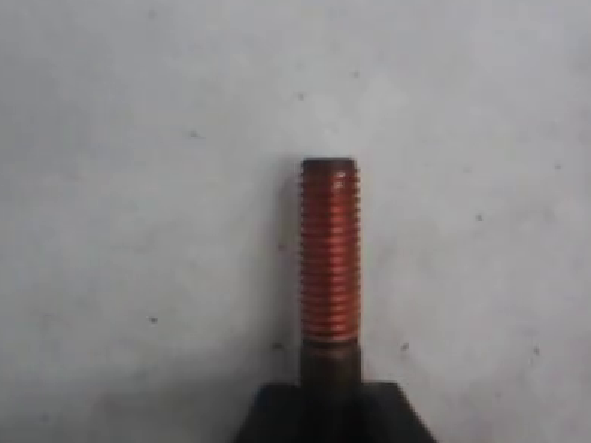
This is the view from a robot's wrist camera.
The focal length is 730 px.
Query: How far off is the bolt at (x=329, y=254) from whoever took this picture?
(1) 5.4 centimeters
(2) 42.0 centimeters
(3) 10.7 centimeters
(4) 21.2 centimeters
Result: (3) 10.7 centimeters
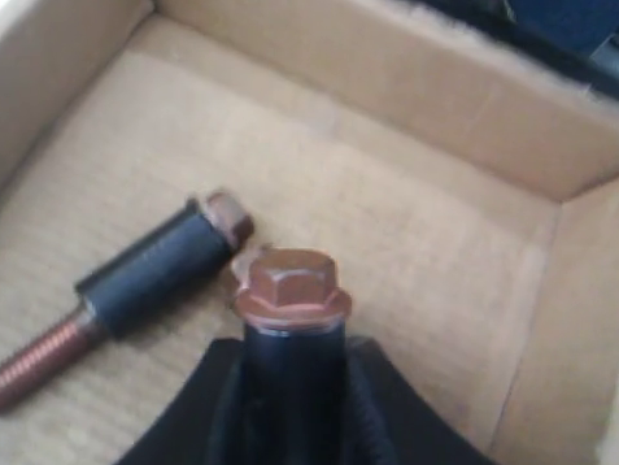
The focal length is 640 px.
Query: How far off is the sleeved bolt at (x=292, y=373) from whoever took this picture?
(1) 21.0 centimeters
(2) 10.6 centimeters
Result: (2) 10.6 centimeters
